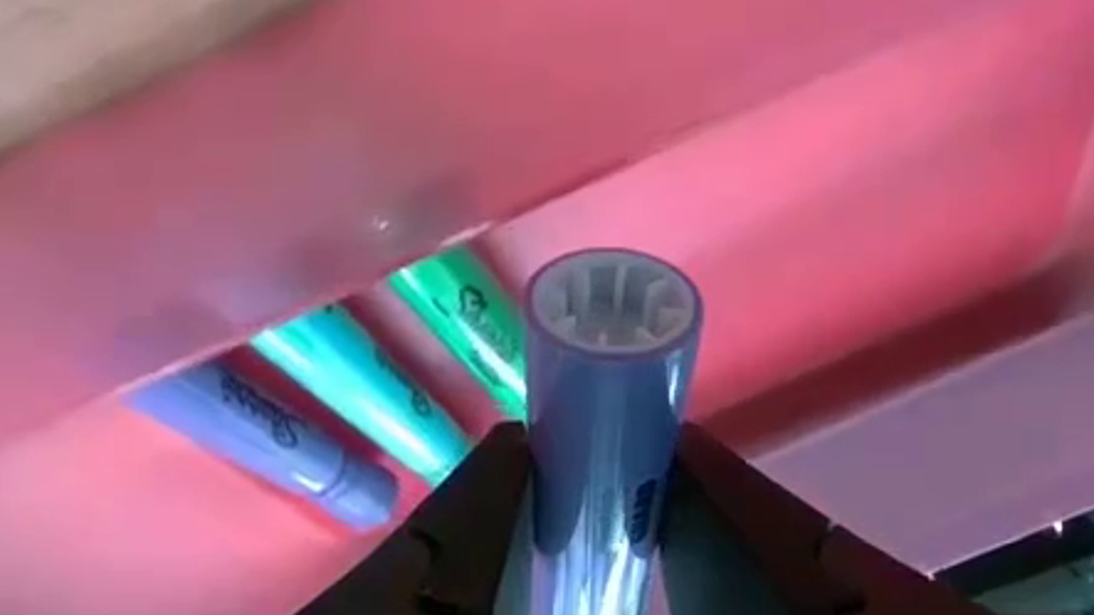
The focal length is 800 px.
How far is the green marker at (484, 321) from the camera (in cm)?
16.2
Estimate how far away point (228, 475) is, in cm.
19.9
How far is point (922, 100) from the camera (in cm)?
17.2
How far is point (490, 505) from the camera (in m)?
0.08
